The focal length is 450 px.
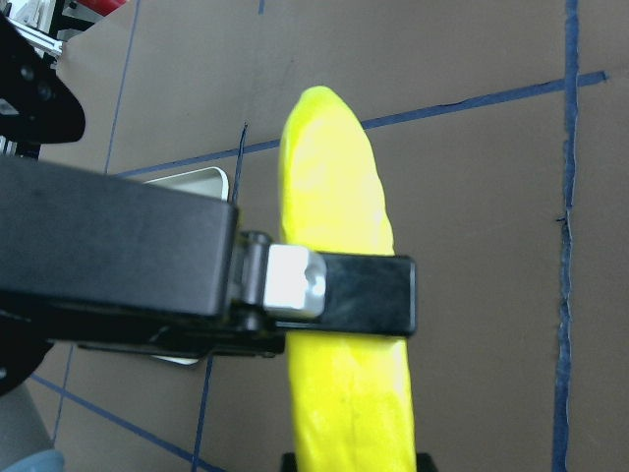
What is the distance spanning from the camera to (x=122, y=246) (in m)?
0.093

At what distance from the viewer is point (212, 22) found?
729mm

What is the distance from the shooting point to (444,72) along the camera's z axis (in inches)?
17.18

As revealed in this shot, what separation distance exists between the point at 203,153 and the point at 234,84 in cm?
11.0

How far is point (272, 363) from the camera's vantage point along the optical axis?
50.7 cm

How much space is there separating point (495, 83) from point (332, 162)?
0.314 meters

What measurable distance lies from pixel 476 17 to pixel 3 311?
0.450 m

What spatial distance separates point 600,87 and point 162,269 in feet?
1.229

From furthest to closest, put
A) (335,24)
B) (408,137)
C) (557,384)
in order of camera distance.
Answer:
(335,24) > (408,137) > (557,384)

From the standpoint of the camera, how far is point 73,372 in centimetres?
80.3

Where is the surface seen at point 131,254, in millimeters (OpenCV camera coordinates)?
(-38, 4, 93)

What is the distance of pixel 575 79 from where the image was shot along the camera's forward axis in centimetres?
35.9

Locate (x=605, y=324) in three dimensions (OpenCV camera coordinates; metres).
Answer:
(0.202, 0.062, 0.315)

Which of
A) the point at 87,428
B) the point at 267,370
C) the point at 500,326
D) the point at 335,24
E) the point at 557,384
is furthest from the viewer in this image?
the point at 87,428

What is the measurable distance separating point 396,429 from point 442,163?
33.1 cm

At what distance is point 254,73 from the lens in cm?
63.1

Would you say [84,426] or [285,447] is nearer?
[285,447]

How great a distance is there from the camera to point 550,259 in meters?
0.346

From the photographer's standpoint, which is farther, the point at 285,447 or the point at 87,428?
the point at 87,428

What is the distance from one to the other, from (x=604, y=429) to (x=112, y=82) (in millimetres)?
991

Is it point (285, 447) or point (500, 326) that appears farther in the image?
point (285, 447)

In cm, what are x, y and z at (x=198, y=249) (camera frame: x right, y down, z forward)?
(-2.5, 0.3, 9.7)

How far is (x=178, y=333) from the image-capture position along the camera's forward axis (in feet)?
0.401
